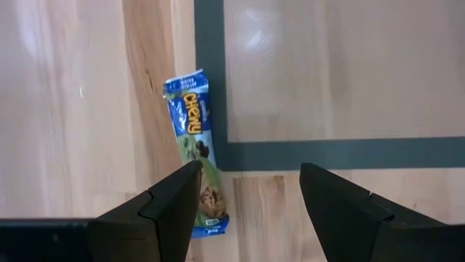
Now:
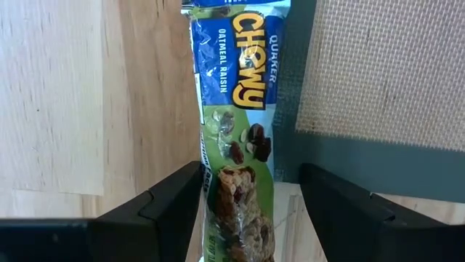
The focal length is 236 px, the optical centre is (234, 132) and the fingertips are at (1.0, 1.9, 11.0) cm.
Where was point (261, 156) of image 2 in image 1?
[204, 155]
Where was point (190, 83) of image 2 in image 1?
[171, 127]
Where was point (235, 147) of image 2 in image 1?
[191, 152]
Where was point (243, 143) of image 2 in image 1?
[194, 150]
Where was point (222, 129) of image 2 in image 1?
[184, 144]
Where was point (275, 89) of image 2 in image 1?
[209, 124]
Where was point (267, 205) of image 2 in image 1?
[214, 180]
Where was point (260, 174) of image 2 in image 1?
[206, 164]
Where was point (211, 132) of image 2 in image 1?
[180, 147]
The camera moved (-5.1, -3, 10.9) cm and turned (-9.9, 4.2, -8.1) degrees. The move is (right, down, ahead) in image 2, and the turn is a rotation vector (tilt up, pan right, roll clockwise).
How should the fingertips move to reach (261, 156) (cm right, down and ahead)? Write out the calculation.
Same point in image 1: (204, 155)
Lens distortion: small
Corrected for the turn = (204, 155) rotated by (9.9, -4.2, 8.1) degrees = (186, 109)
Parallax in x = 186 − 261 = -75 px
Pixels from centre = 186 − 234 = -48 px
Depth = (focal length × move right − pixels from centre × move ahead) ÷ parallax = (236 × (-5.1) − (-48) × 10.9) ÷ (-75) = (-1203.6 − (-523.2)) ÷ (-75) = -680.4 ÷ (-75) = 9.1 cm
Right of the camera = (x − centre x) × depth ÷ focal length = (261 − 234) × 9.1 ÷ 236 = 1.0 cm
Down from the camera = (y − centre y) × depth ÷ focal length = (156 − 132) × 9.1 ÷ 236 = 0.9 cm
From the fingertips = (right, down, depth) − fingertips = (1.0, 0.9, 9.1) − (1.0, 1.9, 11.0) = (0.0, -1.0, -1.9) cm
Would the fingertips close on that exact spot? maybe
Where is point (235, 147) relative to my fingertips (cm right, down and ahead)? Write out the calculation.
Same point in image 1: (191, 152)
Lens distortion: small
Corrected for the turn = (191, 152) rotated by (9.9, -4.2, 8.1) degrees = (173, 104)
Parallax in x = 173 − 235 = -62 px
Pixels from centre = 173 − 234 = -61 px
Depth = (focal length × move right − pixels from centre × move ahead) ÷ parallax = (236 × (-5.1) − (-61) × 10.9) ÷ (-62) = (-1203.6 − (-664.9)) ÷ (-62) = -538.7 ÷ (-62) = 8.7 cm
Right of the camera = (x − centre x) × depth ÷ focal length = (235 − 234) × 8.7 ÷ 236 = 0.0 cm
Down from the camera = (y − centre y) × depth ÷ focal length = (147 − 132) × 8.7 ÷ 236 = 0.6 cm
From the fingertips = (right, down, depth) − fingertips = (0.0, 0.6, 8.7) − (1.0, 1.9, 11.0) = (-1.0, -1.3, -2.3) cm
Would the fingertips close on that exact spot? no
